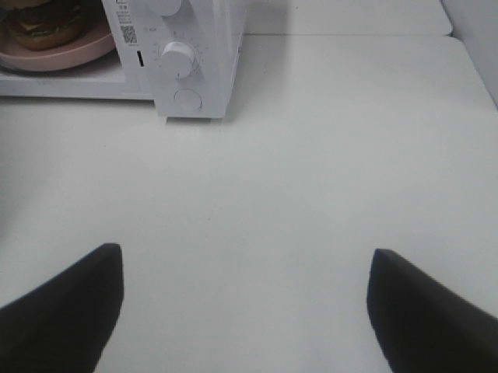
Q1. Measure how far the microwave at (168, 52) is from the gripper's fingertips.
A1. 36.3 centimetres

